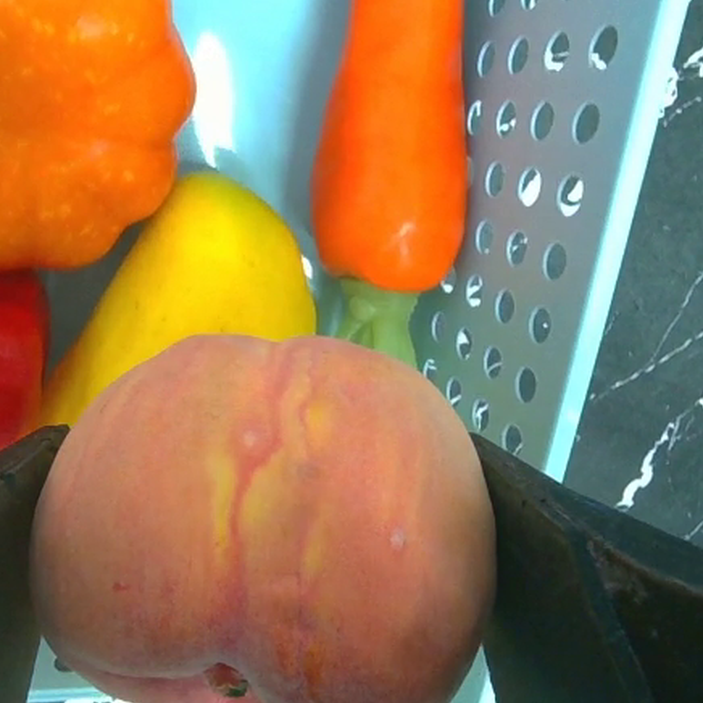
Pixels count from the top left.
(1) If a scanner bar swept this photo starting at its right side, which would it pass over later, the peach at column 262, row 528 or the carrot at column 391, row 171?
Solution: The peach
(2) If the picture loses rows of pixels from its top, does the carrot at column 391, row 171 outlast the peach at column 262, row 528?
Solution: No
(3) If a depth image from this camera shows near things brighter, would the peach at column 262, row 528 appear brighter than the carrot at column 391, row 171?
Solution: Yes
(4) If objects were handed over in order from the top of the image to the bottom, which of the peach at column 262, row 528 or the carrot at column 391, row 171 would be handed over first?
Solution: The carrot
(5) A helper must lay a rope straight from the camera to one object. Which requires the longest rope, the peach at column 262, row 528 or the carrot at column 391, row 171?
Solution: The carrot
